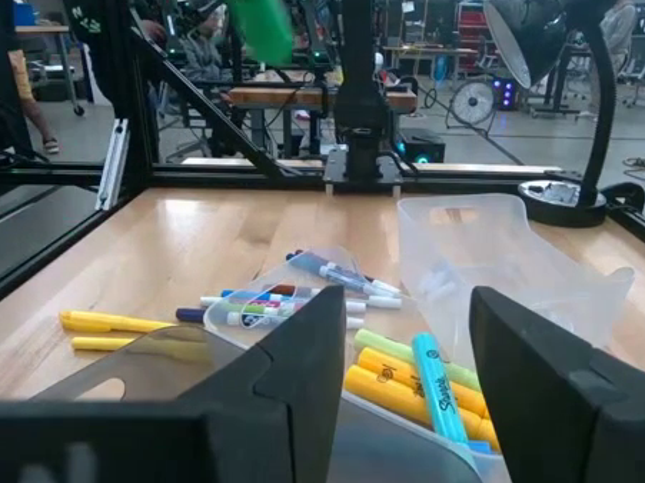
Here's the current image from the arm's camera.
Measured from the camera, the closer of the surface at 559,356 and the surface at 375,73 is the surface at 559,356.
From the lens, the surface at 52,317 is about 17.3 inches away.
From the viewpoint, the surface at 438,30 is farther than the surface at 355,223 by approximately 144.8 inches.
